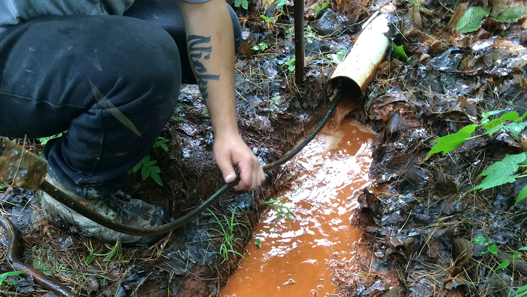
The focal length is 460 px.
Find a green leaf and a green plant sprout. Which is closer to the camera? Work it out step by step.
Green leaf: pixel (452, 140), depth ≈ 88.3 cm
Green plant sprout: pixel (228, 235), depth ≈ 106.4 cm
Compare the depths: 88.3 < 106.4
Closer: green leaf
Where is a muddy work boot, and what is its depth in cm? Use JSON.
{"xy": [109, 210], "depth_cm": 96.0}
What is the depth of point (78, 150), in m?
0.835
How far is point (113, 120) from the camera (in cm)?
80.0
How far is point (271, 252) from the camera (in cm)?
108.9
